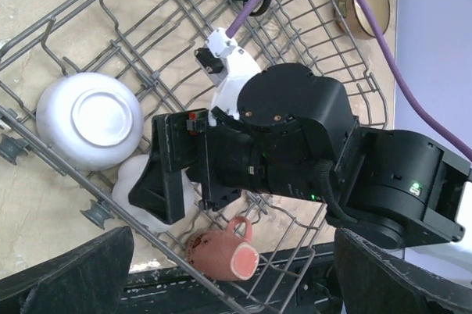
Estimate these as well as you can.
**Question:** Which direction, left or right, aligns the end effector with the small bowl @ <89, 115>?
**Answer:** The small bowl @ <89, 115>? left.

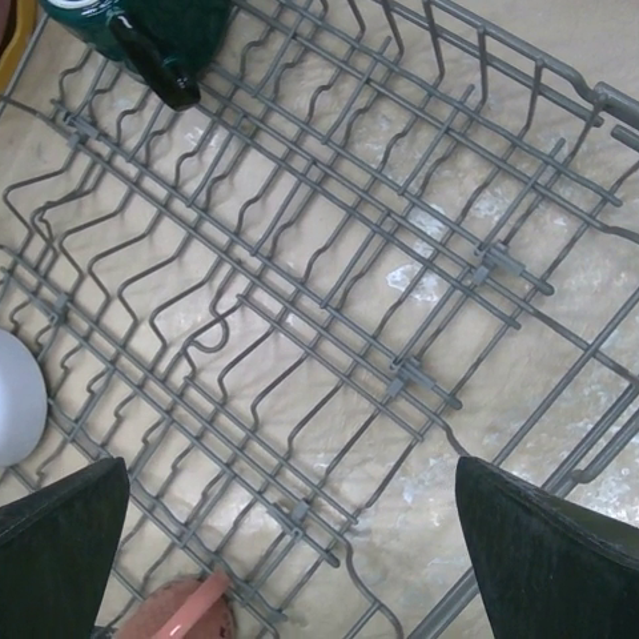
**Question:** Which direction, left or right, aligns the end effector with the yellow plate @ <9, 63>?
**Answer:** The yellow plate? left.

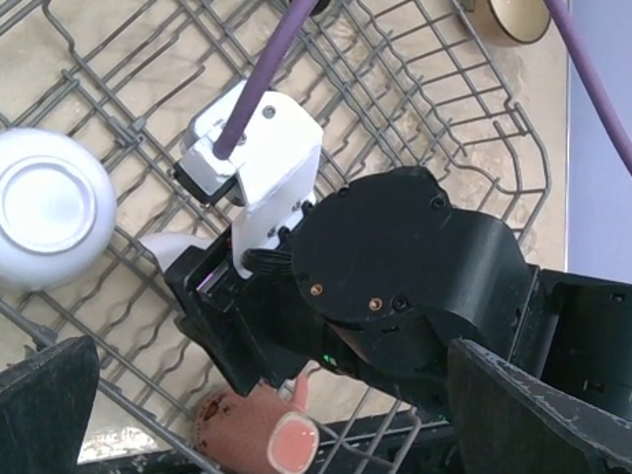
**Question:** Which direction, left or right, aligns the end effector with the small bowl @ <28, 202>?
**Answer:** The small bowl @ <28, 202>? left.

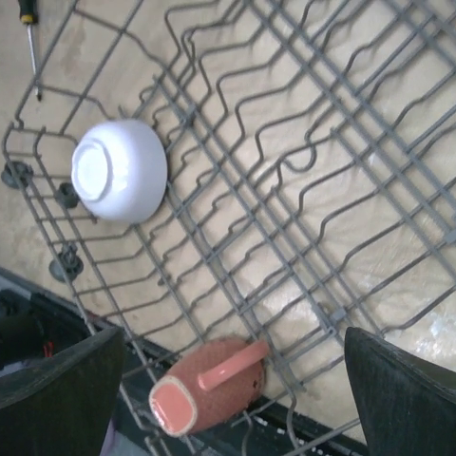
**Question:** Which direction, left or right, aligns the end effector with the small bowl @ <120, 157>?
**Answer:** The small bowl? left.

